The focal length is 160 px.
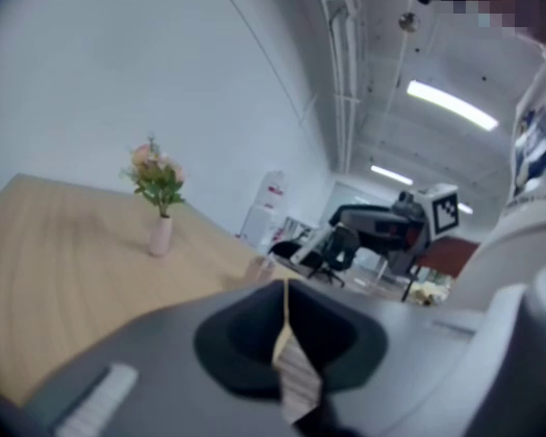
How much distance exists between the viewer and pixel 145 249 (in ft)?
1.374

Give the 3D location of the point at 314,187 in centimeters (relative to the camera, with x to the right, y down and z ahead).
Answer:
(102.8, -77.6, 377.7)

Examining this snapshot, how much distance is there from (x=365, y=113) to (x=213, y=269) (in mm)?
4035

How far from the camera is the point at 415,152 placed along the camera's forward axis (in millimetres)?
3037

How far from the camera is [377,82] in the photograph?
1.906 m

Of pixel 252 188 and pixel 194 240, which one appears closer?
pixel 194 240

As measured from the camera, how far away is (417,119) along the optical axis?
2089mm

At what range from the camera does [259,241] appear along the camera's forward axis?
1.787m

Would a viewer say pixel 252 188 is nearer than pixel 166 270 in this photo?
No

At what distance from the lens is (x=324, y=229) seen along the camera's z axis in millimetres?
258

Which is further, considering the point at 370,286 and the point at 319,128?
the point at 370,286

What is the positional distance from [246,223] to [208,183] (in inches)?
30.22

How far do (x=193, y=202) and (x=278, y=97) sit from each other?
132.5 centimetres

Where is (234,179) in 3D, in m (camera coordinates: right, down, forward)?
(-0.358, -0.357, 1.423)

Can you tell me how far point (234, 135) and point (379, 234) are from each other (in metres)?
1.288

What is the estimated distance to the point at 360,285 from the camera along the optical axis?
302.9 centimetres

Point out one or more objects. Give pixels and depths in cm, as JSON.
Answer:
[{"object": "holder", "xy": [257, 268], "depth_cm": 46.2}]

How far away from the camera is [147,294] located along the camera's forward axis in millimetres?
291
